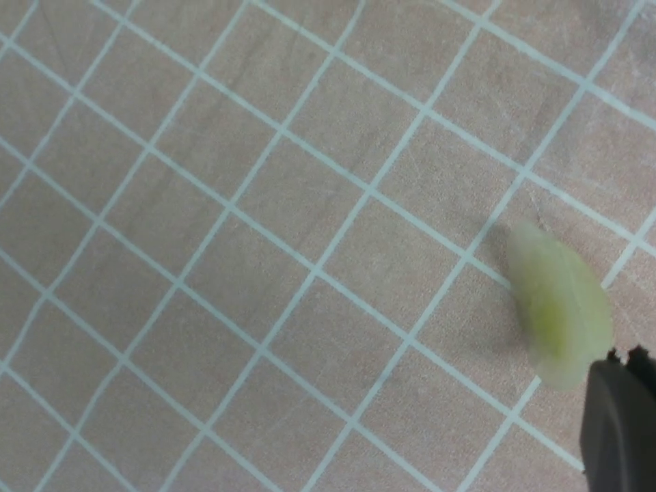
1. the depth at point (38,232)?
I'd say 31.0 cm.
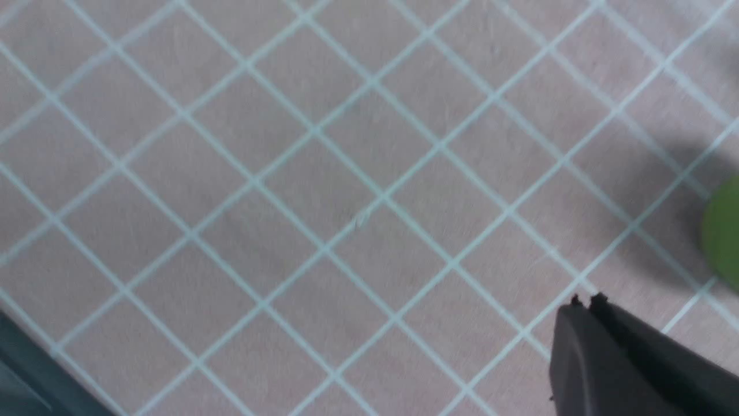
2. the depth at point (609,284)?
I'd say 26.4 cm.
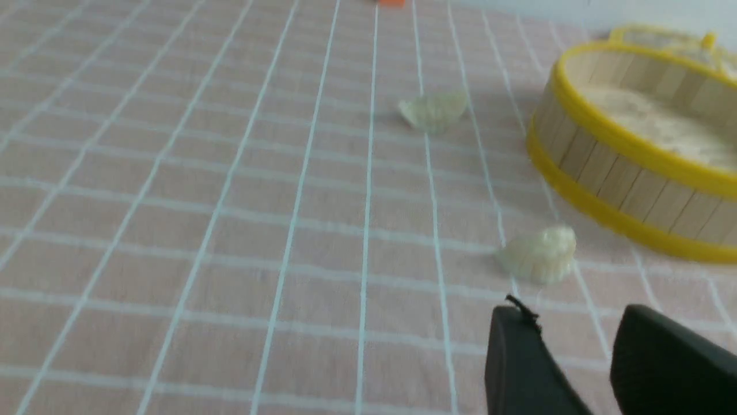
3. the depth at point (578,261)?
I'd say 35.2 cm.
